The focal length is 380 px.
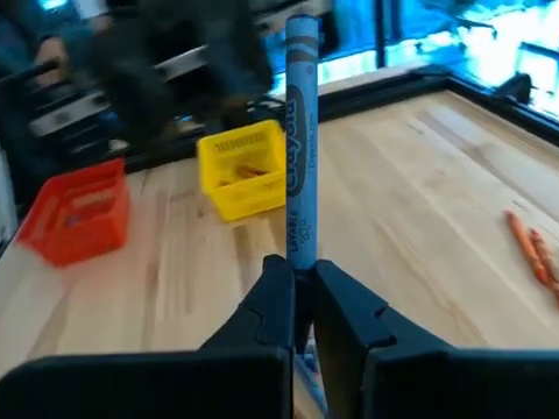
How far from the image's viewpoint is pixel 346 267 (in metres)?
0.37

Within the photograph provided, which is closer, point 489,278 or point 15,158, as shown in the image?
point 489,278

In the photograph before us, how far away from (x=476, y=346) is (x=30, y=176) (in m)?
0.65

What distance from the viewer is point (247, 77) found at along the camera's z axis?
194 millimetres

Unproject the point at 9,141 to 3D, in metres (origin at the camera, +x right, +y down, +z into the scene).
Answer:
(-0.411, -0.104, 0.564)

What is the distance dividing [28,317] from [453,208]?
470mm

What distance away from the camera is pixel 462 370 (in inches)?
1.42

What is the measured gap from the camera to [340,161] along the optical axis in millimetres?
531

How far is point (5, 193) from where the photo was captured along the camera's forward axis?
54.9 centimetres

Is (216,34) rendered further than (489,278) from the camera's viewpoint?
No

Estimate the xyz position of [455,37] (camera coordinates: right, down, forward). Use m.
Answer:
(1.584, -1.543, 3.389)

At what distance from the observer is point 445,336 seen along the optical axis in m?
0.29

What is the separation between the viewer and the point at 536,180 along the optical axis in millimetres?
418

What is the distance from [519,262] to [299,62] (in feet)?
1.07

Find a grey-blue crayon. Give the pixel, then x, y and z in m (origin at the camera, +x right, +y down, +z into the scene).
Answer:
(298,140), at (0.005, -0.018, 0.099)

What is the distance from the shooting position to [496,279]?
1.067ft

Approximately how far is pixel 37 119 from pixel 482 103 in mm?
592

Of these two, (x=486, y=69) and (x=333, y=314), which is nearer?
(x=333, y=314)
